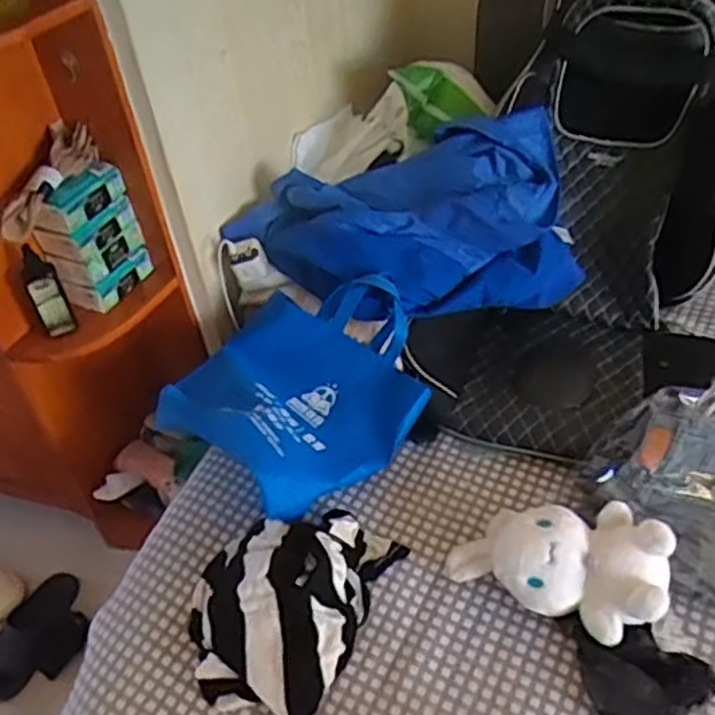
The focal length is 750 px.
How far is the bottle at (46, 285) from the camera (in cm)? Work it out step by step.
Edge pixels: (24, 244), (65, 335)
Physical size ≈ 17.8 cm
Size in the image = √((65 - 24)² + (335 - 244)²) = 100 px
Depth = focal length · physical size / size in the image = 750 · 17.8 / 100 = 133.5 cm
